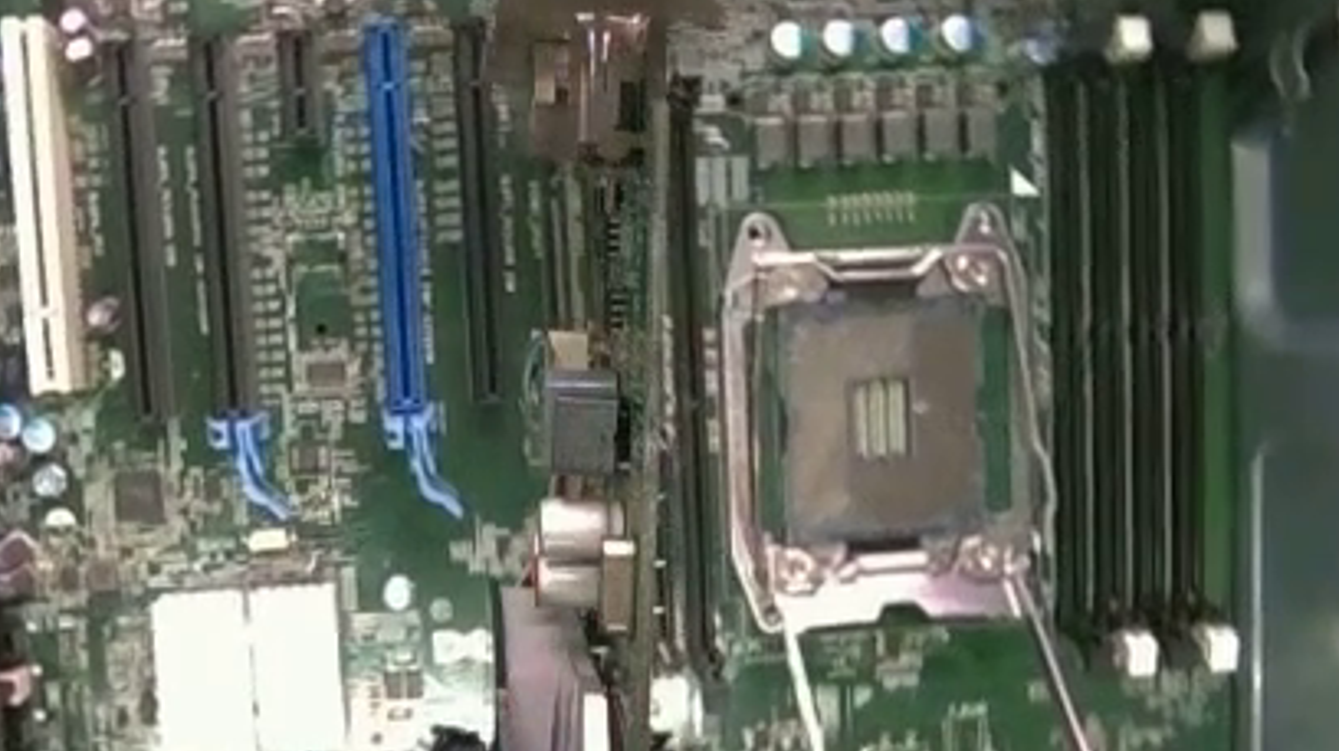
Prompt: In the picture, is moving to the CPU socket seen at (884, 460) from the centre a move towards or away from the right edge?
Response: towards

Prompt: If only the right half of the picture were kept, would the CPU socket seen at (884, 460) be cropped out?
Response: no

